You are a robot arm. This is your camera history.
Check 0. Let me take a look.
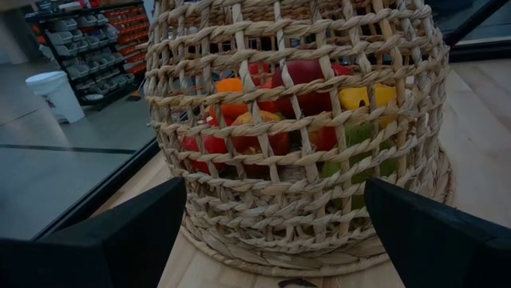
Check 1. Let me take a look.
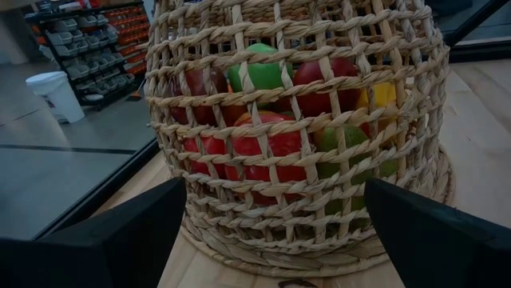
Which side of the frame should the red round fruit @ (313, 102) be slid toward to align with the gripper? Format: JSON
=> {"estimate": "left"}
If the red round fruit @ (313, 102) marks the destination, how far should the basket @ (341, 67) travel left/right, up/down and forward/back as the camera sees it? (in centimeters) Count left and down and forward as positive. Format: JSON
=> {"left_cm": 1.9, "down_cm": 2.4, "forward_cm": 0.2}
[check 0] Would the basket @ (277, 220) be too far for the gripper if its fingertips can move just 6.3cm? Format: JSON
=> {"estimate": true}
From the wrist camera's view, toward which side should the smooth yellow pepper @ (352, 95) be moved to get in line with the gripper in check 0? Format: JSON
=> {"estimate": "left"}
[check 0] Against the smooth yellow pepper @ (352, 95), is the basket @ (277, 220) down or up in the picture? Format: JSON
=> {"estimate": "down"}
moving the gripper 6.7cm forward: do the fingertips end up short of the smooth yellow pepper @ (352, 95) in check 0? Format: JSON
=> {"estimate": true}
